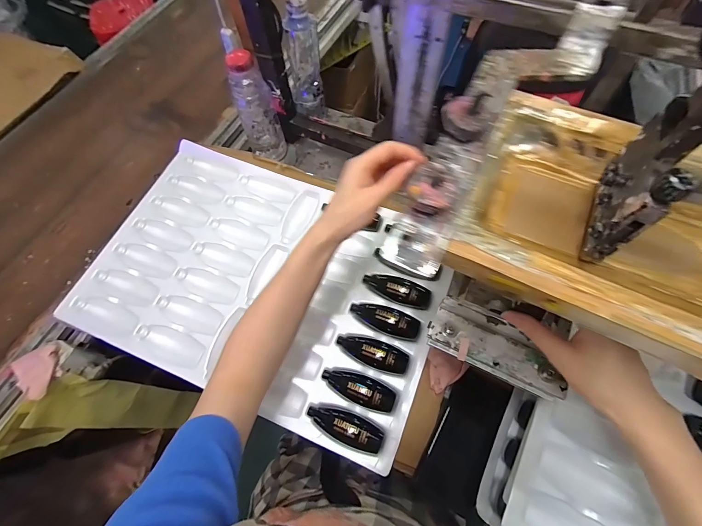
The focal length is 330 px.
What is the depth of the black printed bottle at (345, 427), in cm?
41.8
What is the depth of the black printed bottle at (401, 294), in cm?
49.2
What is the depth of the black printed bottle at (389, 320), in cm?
49.4
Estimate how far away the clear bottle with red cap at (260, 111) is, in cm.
56.8
